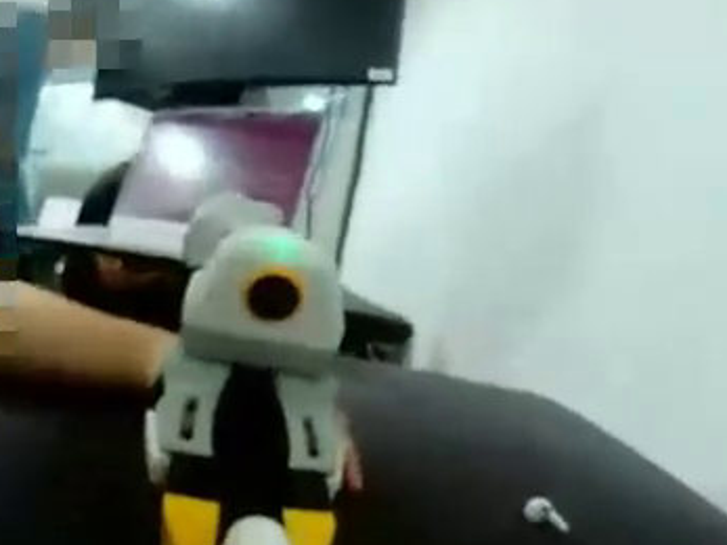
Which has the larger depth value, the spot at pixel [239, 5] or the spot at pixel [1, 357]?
the spot at pixel [239, 5]

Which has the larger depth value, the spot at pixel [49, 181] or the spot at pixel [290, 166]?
the spot at pixel [49, 181]

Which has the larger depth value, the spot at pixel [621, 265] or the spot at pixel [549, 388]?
the spot at pixel [549, 388]

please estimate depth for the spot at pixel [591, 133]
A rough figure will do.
70 cm

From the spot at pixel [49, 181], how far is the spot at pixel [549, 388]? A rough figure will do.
263 cm

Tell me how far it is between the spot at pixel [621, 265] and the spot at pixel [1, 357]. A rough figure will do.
74 cm

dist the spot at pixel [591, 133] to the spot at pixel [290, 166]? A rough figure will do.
53 cm

